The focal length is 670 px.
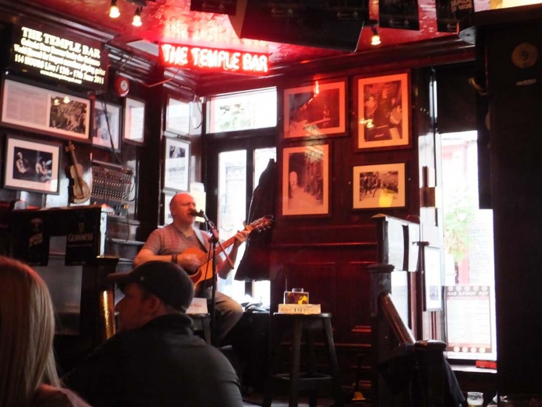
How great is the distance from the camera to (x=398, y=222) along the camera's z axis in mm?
4919

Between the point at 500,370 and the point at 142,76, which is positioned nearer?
the point at 500,370

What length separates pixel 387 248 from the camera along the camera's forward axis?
459 centimetres

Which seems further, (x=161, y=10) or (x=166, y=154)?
(x=166, y=154)

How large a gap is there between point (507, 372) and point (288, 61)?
17.0 ft

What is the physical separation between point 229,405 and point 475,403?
3.79m

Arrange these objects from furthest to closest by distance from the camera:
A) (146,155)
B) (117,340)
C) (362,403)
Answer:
(146,155) > (362,403) > (117,340)

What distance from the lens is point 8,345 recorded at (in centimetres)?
115

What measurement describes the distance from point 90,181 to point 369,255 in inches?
112

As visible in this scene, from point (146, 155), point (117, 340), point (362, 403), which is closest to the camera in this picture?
point (117, 340)

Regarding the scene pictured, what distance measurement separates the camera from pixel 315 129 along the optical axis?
280 inches

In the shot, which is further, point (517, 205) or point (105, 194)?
point (105, 194)

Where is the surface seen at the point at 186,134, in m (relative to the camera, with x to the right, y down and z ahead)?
(-0.97, -0.79, 7.73)

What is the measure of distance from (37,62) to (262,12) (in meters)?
2.45

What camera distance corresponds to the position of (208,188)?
7.98 m

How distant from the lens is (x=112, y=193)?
6.85 meters

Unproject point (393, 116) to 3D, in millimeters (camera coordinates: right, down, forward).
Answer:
(1224, -869, 6764)

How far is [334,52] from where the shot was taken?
695cm

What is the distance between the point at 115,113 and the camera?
7029 mm

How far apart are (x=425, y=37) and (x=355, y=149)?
128cm

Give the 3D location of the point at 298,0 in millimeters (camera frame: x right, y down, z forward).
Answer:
(185, -1370, 4546)

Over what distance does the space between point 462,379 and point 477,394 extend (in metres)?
0.47

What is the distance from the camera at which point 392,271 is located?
429 cm
